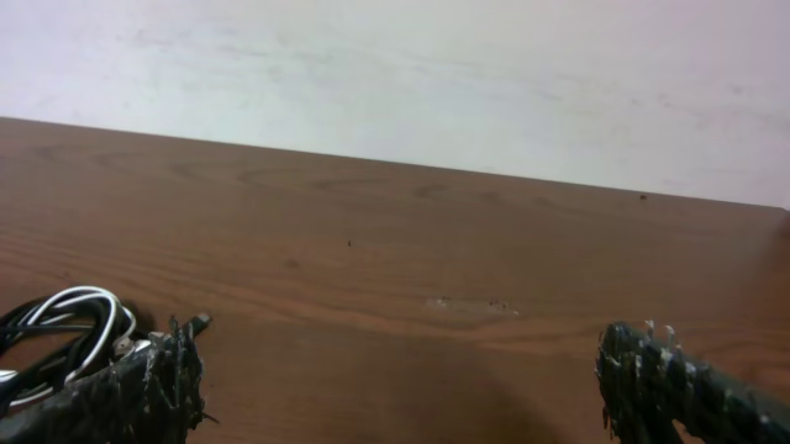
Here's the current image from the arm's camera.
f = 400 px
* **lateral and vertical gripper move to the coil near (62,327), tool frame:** 23.9 centimetres to the left / 11.9 centimetres down
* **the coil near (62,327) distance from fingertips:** 30.9 centimetres
